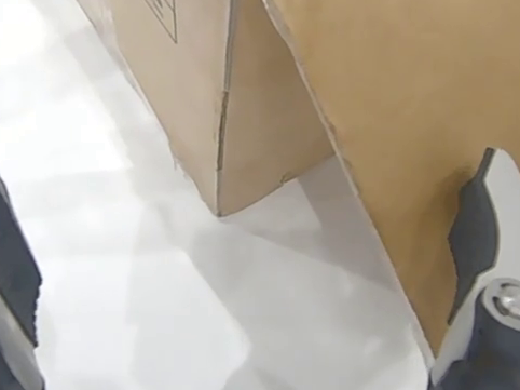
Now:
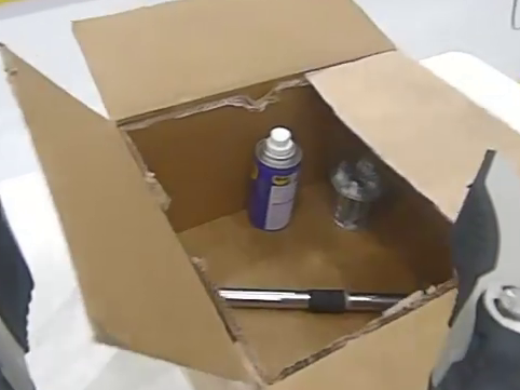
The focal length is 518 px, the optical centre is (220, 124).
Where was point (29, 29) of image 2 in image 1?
out of view
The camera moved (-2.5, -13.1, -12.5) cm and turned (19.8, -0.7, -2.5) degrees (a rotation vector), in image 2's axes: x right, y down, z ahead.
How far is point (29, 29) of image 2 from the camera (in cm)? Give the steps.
Match in image 1: out of view, so can't triangulate
Estimated depth ≈ 204.8 cm
